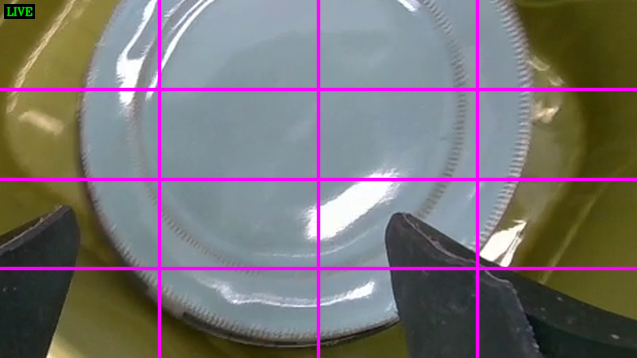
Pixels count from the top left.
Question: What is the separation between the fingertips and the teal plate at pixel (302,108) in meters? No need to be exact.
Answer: Roughly 0.13 metres.

